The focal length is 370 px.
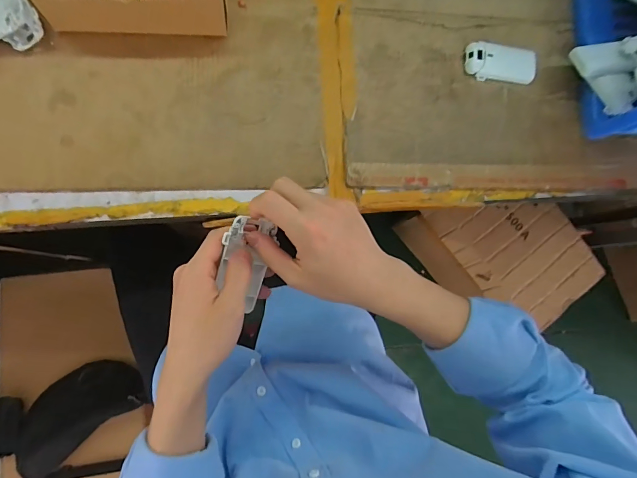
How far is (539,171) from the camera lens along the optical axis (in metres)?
0.50

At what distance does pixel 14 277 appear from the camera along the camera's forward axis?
0.72 metres

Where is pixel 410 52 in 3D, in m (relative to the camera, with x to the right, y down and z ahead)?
(0.114, -0.238, 0.481)

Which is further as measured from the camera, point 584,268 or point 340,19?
point 584,268

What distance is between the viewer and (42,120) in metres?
0.41

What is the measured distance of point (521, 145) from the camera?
0.49m

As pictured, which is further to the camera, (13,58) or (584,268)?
(584,268)

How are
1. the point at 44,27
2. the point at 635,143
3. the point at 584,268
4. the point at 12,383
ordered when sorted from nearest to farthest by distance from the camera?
the point at 44,27
the point at 635,143
the point at 12,383
the point at 584,268

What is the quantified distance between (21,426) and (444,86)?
0.94m

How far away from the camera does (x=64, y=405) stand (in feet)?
2.30

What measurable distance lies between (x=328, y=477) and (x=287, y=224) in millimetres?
249

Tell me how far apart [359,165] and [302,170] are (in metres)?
0.07

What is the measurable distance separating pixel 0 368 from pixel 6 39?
25.74 inches

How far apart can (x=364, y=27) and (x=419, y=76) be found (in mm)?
93

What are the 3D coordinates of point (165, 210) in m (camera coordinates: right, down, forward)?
(-0.184, -0.034, 0.426)

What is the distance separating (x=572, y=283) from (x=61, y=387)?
1178 mm

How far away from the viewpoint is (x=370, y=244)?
319 millimetres

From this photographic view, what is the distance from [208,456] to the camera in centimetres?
33.1

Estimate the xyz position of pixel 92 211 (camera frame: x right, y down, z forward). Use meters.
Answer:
(-0.267, -0.032, 0.412)

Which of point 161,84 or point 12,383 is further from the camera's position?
point 12,383

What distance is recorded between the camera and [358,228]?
31.4 cm

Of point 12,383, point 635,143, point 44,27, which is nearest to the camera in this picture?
point 44,27

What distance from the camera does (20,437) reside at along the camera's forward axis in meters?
0.66
